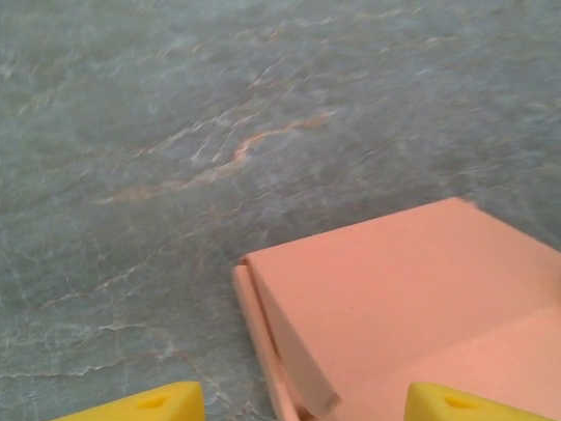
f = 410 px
What about the box at 408,301, within 4 cm of the jaw tips?
No.

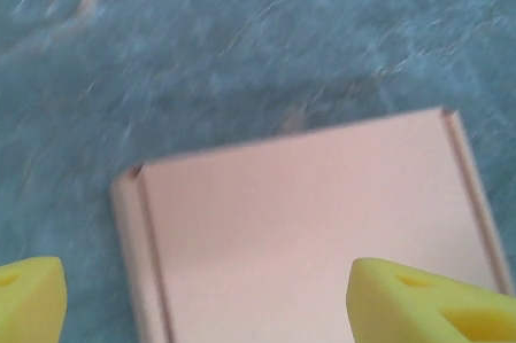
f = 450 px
What about the paper box at 298,236, within 18 cm of the jaw tips?
Yes.

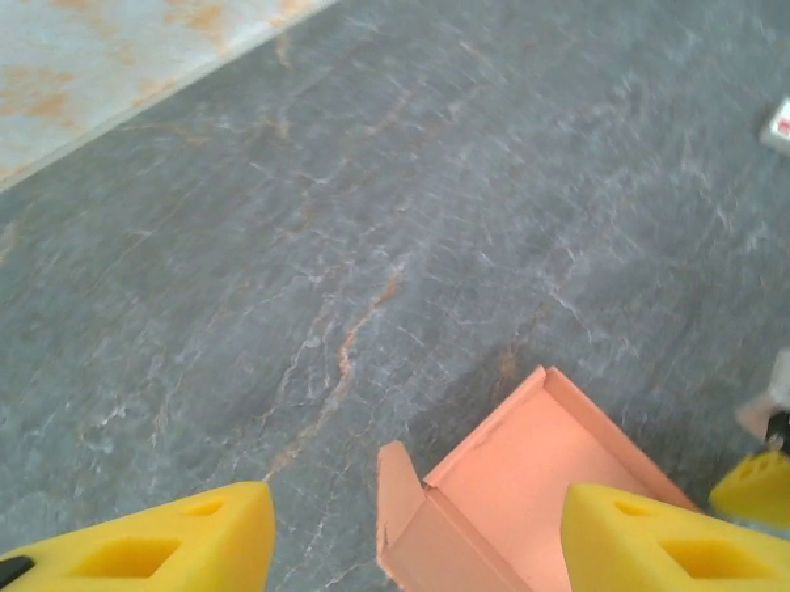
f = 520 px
What about the paper box at 522,518, within 10 cm of the jaw tips?
No.

